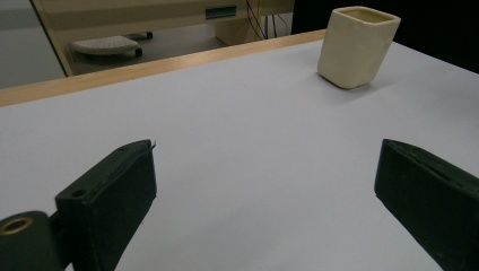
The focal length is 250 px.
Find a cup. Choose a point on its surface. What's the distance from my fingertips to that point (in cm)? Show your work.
Where the fingertips would meet: at (260, 151), depth ~ 11.4 cm
Cup: at (362, 29), depth ~ 33.9 cm
Ahead = object depth - fingertip depth = 33.9 - 11.4 = 22.5 cm
Right of the fingertips ~ 16.0 cm
Down from the fingertips ~ -15.5 cm
Straight-line distance = sqrt(ahead**2 + right**2 + down**2) = sqrt(22.5**2 + 16.0**2 + (-15.5)**2) = 31.7 cm
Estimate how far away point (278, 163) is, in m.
0.276
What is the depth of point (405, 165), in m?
0.081
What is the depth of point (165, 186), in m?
0.244
